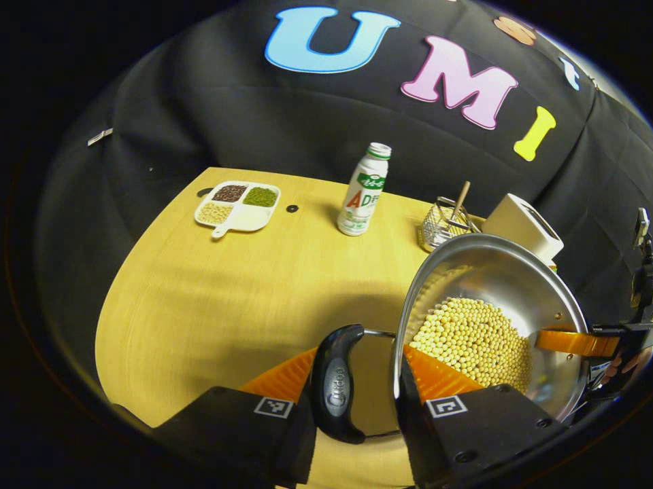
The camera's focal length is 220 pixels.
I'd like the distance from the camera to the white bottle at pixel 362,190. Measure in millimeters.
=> 357 mm
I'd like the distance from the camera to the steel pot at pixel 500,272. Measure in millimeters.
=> 223 mm
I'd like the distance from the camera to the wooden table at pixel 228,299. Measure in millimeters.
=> 263 mm
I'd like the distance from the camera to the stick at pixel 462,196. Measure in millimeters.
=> 451 mm
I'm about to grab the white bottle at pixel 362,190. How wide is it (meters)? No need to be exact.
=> 0.06 m
